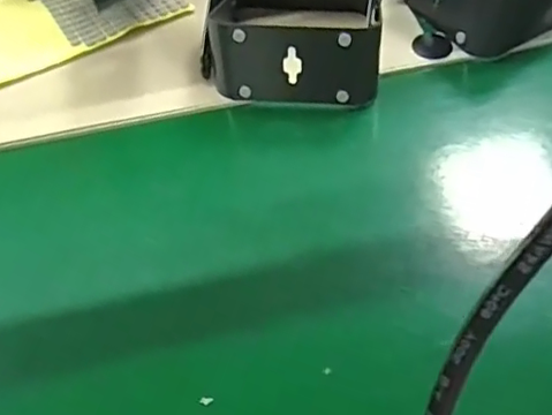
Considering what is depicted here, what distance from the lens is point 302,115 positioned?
60.8 cm

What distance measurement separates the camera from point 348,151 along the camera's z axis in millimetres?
569

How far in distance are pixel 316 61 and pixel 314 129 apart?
68 mm

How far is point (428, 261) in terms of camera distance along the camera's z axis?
472 mm

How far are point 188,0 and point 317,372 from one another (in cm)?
43.8

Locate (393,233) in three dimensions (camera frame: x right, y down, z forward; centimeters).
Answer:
(9.0, 2.0, 49.5)

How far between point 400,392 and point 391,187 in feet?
0.57

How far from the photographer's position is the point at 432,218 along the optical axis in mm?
498

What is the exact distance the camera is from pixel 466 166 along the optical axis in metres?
0.54

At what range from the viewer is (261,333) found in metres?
0.45

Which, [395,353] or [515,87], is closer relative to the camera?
[395,353]

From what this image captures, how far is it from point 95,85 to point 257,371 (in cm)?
33.7

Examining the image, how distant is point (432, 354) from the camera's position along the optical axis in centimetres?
42.9

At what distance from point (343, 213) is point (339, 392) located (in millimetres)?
149

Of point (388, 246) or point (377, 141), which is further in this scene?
point (377, 141)

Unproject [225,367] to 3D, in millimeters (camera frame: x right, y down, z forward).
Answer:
(-33, 105, 433)

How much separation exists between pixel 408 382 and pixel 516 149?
9.27 inches

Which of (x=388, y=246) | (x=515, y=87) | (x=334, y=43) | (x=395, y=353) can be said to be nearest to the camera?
(x=395, y=353)

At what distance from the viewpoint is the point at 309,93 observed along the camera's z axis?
57.5 cm

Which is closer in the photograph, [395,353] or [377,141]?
[395,353]

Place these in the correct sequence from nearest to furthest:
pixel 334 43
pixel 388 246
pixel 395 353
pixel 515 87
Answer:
pixel 395 353
pixel 388 246
pixel 334 43
pixel 515 87

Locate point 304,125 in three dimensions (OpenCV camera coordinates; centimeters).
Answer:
(2.7, -7.6, 60.0)

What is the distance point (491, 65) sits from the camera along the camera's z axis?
0.62 meters
